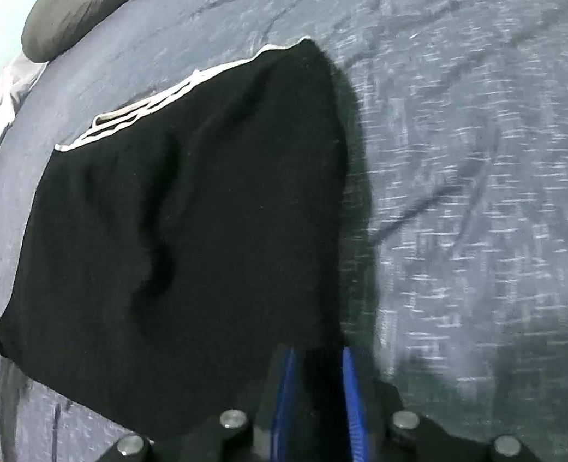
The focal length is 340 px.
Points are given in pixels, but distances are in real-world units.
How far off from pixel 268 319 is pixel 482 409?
0.393 ft

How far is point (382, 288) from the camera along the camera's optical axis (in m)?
0.17

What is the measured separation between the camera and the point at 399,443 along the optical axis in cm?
6.7

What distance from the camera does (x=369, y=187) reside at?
0.20m

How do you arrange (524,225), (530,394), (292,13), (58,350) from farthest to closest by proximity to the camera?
(292,13) → (58,350) → (524,225) → (530,394)

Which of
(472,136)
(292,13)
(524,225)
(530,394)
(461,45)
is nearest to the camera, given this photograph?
(530,394)

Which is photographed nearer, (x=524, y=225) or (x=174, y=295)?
(x=524, y=225)

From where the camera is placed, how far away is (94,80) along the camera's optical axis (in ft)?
1.72

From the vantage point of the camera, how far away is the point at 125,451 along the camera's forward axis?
0.206 ft

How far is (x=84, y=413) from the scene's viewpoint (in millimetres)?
234

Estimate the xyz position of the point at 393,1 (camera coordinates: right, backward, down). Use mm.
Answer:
(98, -257, -228)

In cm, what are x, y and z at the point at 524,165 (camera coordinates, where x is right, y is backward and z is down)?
(13.7, -15.6, -4.3)

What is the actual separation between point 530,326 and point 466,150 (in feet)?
0.36

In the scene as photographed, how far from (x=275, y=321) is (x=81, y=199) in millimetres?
259

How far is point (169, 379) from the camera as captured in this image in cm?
18.6

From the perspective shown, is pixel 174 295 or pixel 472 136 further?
pixel 174 295

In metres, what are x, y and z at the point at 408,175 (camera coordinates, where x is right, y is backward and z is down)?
(0.074, -0.190, -0.035)

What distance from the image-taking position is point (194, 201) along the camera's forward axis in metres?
0.23

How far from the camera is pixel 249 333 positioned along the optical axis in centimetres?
17.7

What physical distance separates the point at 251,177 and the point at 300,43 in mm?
140

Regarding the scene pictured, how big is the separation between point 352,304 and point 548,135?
0.16 meters

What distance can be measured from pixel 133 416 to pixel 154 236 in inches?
5.11

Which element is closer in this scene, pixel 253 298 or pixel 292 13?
pixel 253 298
